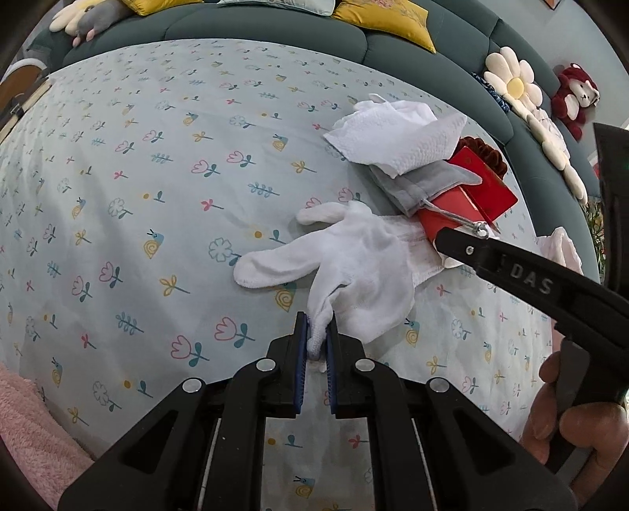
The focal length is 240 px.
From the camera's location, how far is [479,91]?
0.64 meters

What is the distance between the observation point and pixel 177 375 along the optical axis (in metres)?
0.11

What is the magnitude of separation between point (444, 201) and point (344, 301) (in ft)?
0.41

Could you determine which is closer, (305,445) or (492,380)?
(305,445)

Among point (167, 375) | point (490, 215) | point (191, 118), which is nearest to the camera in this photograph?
point (167, 375)

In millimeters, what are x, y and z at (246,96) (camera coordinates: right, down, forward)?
(-75, -173, 215)

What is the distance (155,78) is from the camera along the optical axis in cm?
20.2

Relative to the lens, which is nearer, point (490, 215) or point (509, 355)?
point (509, 355)

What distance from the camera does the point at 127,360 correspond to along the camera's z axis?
0.11 metres

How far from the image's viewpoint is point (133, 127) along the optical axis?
16.8 cm

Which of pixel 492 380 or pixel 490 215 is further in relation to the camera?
pixel 490 215

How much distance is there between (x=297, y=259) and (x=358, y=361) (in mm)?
82

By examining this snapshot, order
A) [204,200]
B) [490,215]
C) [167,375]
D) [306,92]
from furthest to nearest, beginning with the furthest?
[306,92], [490,215], [204,200], [167,375]

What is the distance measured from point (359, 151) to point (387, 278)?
0.422 feet

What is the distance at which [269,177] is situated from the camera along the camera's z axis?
18.1cm

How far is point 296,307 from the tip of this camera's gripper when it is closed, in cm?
2.2

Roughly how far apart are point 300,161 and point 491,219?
221 millimetres

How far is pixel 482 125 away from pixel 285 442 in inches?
41.85

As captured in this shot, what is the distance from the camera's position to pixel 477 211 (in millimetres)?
173

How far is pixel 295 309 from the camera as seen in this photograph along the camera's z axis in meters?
0.15

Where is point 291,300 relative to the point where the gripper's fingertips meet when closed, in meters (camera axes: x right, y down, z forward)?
(-0.015, -0.006, 0.019)

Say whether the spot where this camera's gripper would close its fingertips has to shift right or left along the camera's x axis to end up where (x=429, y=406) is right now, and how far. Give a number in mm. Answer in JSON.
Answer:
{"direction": "right", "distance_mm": 35}

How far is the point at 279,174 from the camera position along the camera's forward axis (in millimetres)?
185

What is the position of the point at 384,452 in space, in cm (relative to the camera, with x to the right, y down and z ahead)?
(1.6, 4.6, 4.1)

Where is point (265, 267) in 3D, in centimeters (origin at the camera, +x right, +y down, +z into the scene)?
(-3.0, 0.7, 14.5)

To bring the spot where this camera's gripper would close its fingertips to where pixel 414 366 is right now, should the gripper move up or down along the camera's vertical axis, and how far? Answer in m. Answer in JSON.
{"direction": "down", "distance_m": 0.046}

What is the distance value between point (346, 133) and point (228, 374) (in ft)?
0.74
